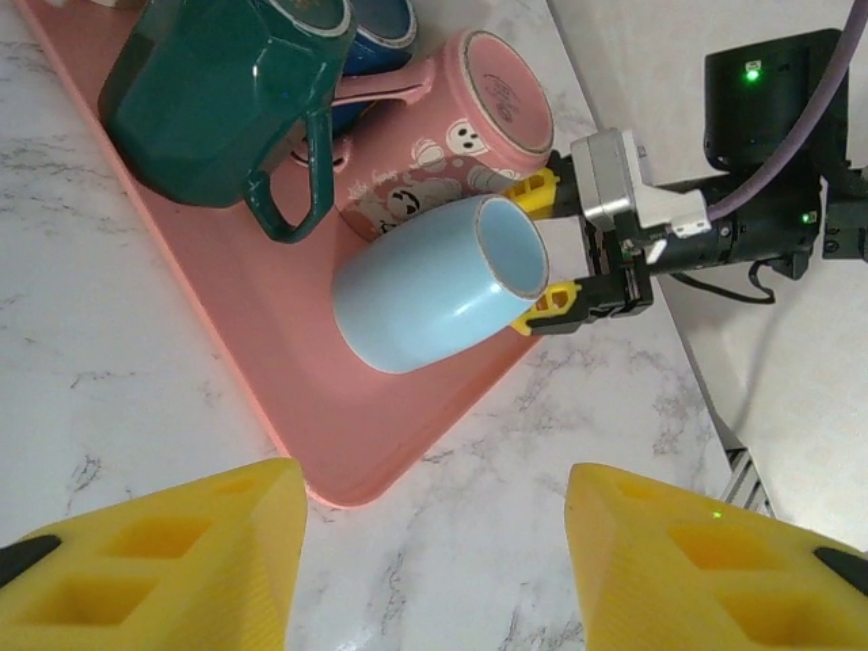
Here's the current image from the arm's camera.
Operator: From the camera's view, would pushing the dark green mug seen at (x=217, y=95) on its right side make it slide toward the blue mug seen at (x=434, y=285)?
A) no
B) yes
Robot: A) no
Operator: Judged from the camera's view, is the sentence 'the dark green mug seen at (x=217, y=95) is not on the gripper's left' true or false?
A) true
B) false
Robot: B) false
